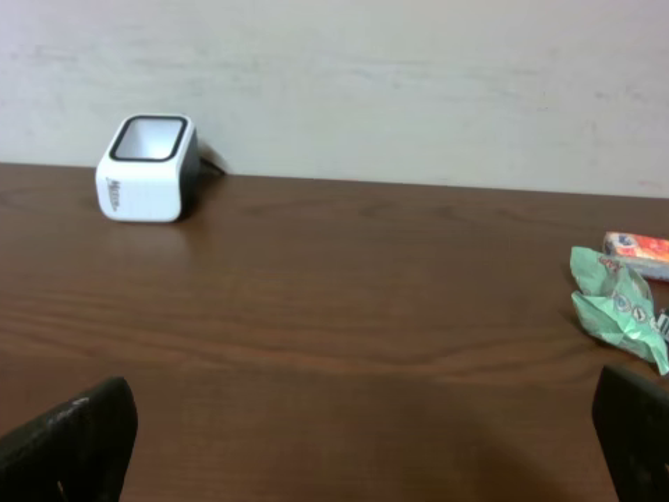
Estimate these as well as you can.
Does the spot at (92, 222) lie farther from the camera than the spot at (662, 286)?
yes
What's the z-distance of the spot at (358, 293) from the camera in centimeters? Round it. Write numbers in words.
forty-one centimetres
The spot at (333, 469) is how far from the camera in centimeters? Round it. Write numbers in words.
twenty-six centimetres
Depth comparison between the spot at (434, 329) and the spot at (594, 102): which is farther?
the spot at (594, 102)
The spot at (169, 133) from the spot at (333, 469), distance in centimeters? Round it. Write numbers in words.
forty-one centimetres
Camera-to-spot at (169, 133) range in centimeters? Round it. Write numbers in words.
fifty-two centimetres
